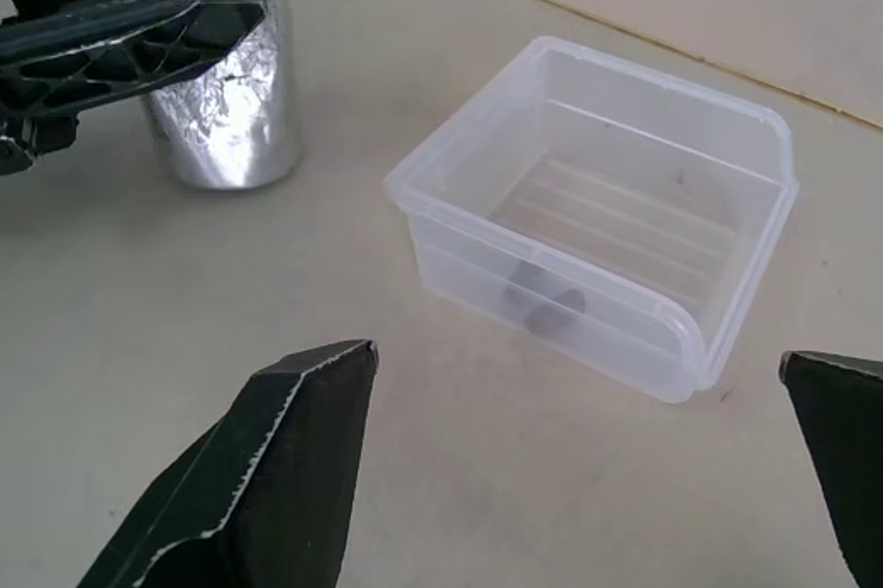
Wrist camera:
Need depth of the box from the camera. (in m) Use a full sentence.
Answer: Along the camera's viewing axis, the box is 0.199 m out.
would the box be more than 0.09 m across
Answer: Yes.
